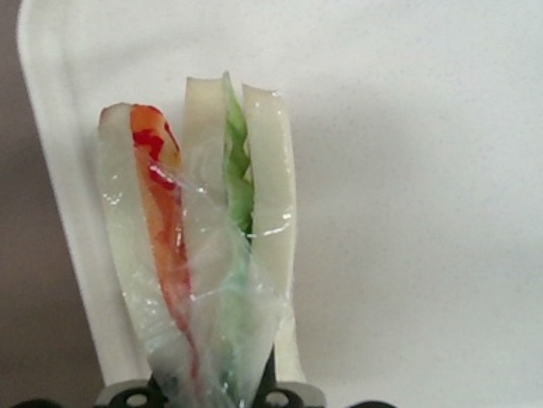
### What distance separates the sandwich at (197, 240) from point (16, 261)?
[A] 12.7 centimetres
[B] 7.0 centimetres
A

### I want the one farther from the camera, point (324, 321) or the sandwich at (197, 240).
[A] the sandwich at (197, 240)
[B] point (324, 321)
B

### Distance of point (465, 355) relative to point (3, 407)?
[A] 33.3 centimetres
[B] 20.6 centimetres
B

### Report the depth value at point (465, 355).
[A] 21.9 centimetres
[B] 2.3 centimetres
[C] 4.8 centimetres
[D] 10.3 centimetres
A

